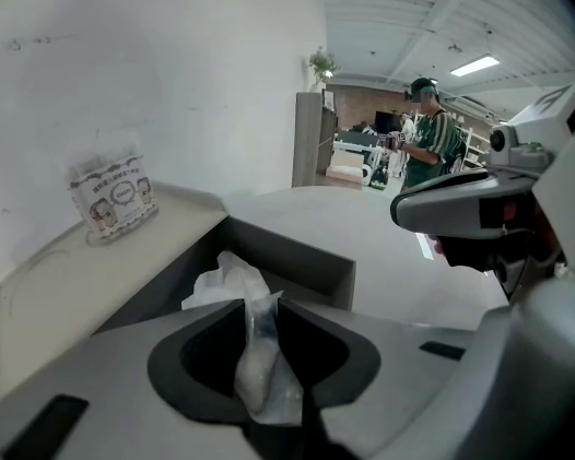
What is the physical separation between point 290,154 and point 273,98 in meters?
0.327

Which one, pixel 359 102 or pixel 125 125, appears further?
pixel 359 102

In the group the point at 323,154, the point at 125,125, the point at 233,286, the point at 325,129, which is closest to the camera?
the point at 233,286

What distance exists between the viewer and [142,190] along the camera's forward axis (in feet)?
0.363

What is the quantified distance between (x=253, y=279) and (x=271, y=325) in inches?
1.37

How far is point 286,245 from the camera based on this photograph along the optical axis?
142 millimetres

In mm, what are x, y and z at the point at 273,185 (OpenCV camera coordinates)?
(-58, -200, 720)

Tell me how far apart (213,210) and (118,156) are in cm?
9.3

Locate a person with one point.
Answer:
[426, 141]

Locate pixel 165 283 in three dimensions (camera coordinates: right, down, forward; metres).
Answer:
(-0.097, 0.046, 0.110)

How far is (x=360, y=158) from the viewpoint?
1526mm

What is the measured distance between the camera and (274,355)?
9.4cm

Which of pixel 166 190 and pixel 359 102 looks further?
pixel 359 102

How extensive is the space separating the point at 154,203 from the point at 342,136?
10.783 feet

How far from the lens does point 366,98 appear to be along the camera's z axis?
333.4cm

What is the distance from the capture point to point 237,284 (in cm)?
11.2

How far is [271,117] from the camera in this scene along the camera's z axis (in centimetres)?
52.5

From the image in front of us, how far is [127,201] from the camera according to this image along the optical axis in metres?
0.097
